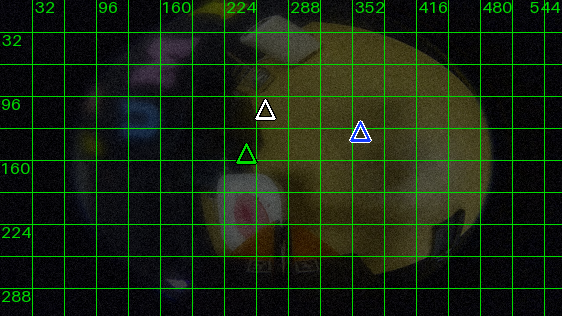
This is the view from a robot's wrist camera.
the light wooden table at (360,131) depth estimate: 18 centimeters
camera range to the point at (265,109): 34 centimeters
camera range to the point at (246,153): 32 centimeters
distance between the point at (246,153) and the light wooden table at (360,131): 24 centimeters
